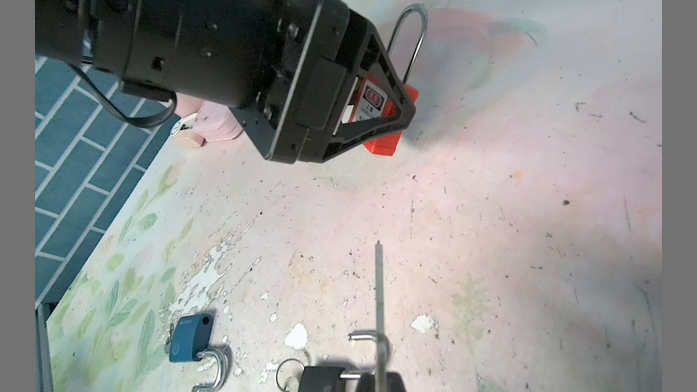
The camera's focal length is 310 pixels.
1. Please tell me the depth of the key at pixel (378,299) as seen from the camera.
about 21.0 centimetres
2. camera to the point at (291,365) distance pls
about 22.9 centimetres
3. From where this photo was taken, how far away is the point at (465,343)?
about 16.6 centimetres
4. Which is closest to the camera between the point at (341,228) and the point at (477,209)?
the point at (477,209)
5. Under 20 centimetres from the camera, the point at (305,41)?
yes
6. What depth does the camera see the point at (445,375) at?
about 16.6 centimetres
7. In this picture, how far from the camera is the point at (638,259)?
about 13.7 centimetres
